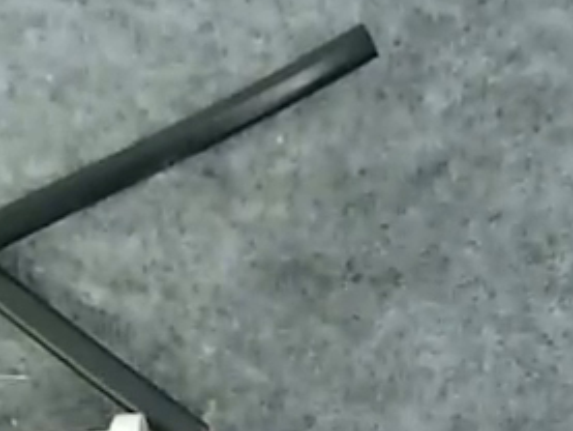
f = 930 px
Query: the point at (385, 125) further than 10 cm from cam
Yes or no?
Result: Yes
Query: For the log: distance between the point at (346, 423) and the point at (257, 30) in centimeters?
Result: Around 6.1 cm, point to point.
Query: Estimate depth: the point at (292, 226). [centimeters]
Result: I'd estimate 14.4 cm.
Query: Would the point at (9, 119) be more than 6 cm from the camera in this shot? Yes or no?
Result: Yes
Query: What's the camera's distance to the point at (346, 423) in centimeters?
Result: Approximately 14.1 cm.
